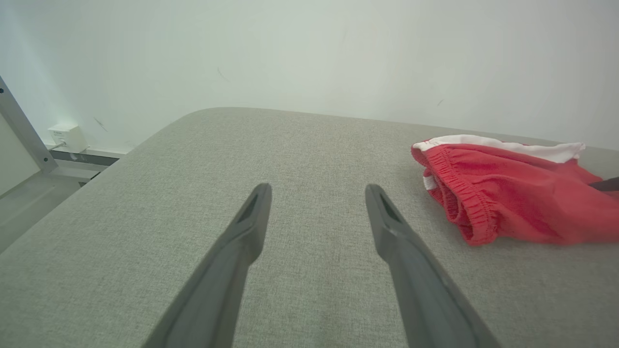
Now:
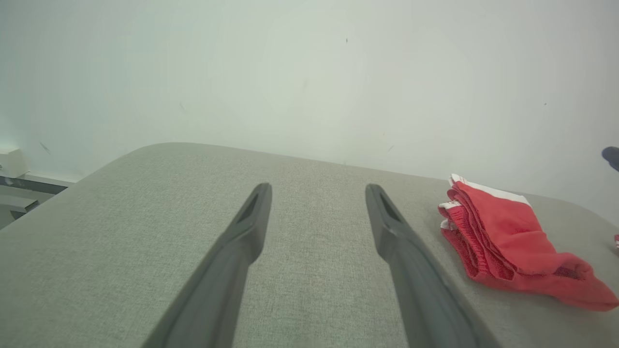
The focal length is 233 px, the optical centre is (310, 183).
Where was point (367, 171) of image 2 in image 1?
[420, 126]
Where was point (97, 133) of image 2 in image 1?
[144, 106]
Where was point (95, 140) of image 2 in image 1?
[143, 113]
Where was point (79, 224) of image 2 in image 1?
[144, 183]
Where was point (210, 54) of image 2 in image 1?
[244, 11]
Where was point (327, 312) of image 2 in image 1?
hidden
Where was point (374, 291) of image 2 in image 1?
[444, 244]
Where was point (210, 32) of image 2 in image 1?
out of view
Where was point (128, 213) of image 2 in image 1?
[187, 172]
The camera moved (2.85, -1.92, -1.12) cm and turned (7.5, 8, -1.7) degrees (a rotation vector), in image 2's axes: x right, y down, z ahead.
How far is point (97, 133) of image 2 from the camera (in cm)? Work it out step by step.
Same point in image 1: (144, 106)
Lens distortion: too large to triangulate
Depth ≈ 67.0 cm
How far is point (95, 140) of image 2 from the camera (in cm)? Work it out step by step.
Same point in image 1: (143, 113)
Lens distortion: too large to triangulate
Depth ≈ 68.0 cm
